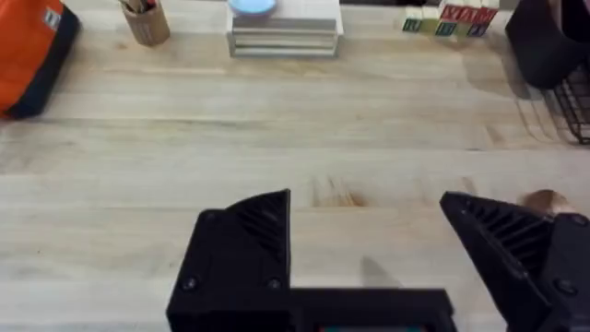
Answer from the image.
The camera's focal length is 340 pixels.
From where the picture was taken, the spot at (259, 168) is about 47.9 centimetres away.
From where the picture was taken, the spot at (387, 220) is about 45.2 centimetres away.
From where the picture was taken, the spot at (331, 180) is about 47.5 centimetres away.
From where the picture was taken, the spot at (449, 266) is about 42.9 centimetres away.
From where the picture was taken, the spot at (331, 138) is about 50.7 centimetres away.
